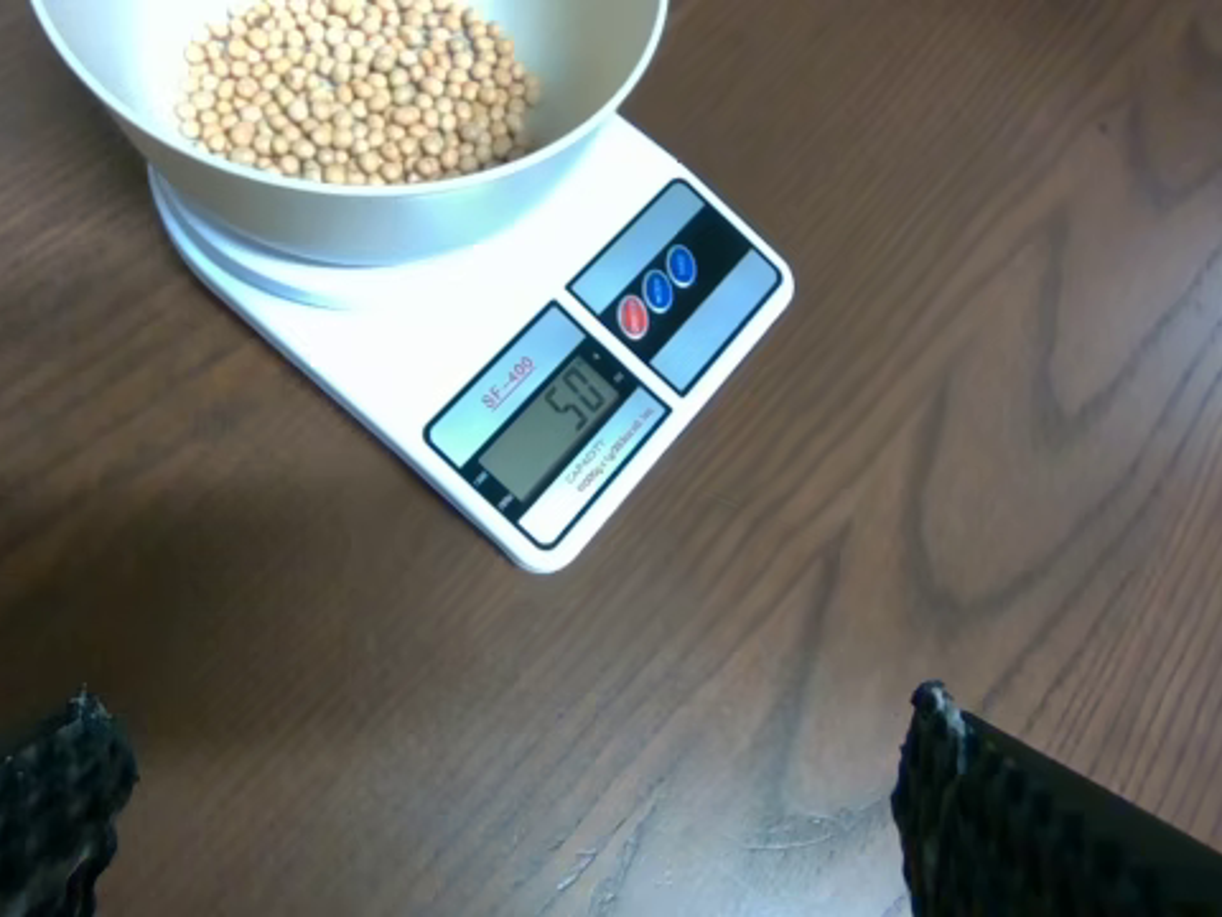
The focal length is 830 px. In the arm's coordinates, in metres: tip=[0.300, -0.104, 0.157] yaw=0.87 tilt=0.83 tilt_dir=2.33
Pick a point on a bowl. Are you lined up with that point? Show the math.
Bowl: at (584, 39)
Going straight down, the gripper lands at: (451, 768)
Error right in the image ~ 0.029 m
Error up in the image ~ 0.213 m
Image right, in the arm's axes = (cos(yaw), sin(yaw)) = (cos(0.87), sin(0.87)) = (0.645, 0.764)
Image up, in the arm's axes = (-sin(yaw), cos(yaw)) = (-0.764, 0.645)
Move = error right * image right + error up * image up = 0.029 * (0.645, 0.764) + 0.213 * (-0.764, 0.645) = (-0.144, 0.160) m
New position = tip + move = (0.300, -0.104) + (-0.144, 0.160) = (0.156, 0.056) m
Distance to move = sqrt((-0.144)**2 + 0.160**2) = 0.215 m
Lined up (within 0.02 m)? 0.215 >= 0.02, so no
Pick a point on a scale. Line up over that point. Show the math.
Scale: at (528, 355)
Going straight down, the gripper lands at: (451, 768)
Error right in the image ~ 0.019 m
Error up in the image ~ 0.128 m
Image right, in the arm's axes = (cos(yaw), sin(yaw)) = (cos(0.87), sin(0.87)) = (0.645, 0.764)
Image up, in the arm's axes = (-sin(yaw), cos(yaw)) = (-0.764, 0.645)
Move = error right * image right + error up * image up = 0.019 * (0.645, 0.764) + 0.128 * (-0.764, 0.645) = (-0.086, 0.097) m
New position = tip + move = (0.300, -0.104) + (-0.086, 0.097) = (0.214, -0.007) m
Distance to move = sqrt((-0.086)**2 + 0.097**2) = 0.130 m
Lined up before moving (within 0.02 m)? 0.130 >= 0.02, so no
